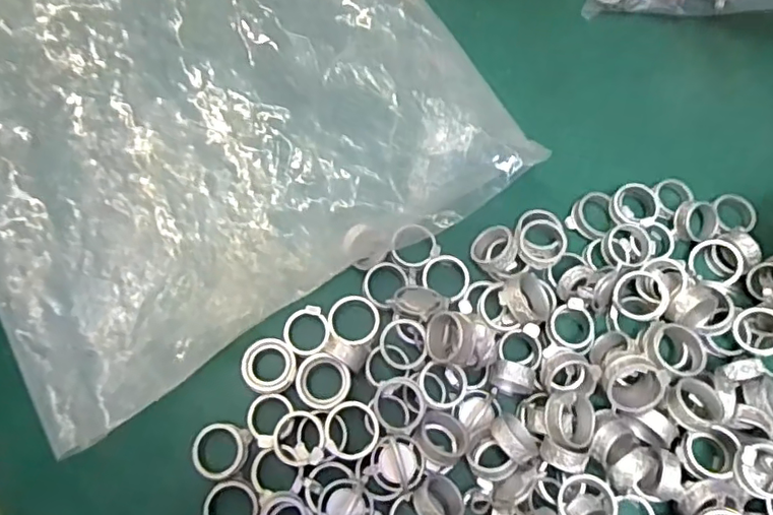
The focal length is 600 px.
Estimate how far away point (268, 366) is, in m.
0.30
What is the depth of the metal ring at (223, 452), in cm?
29.6
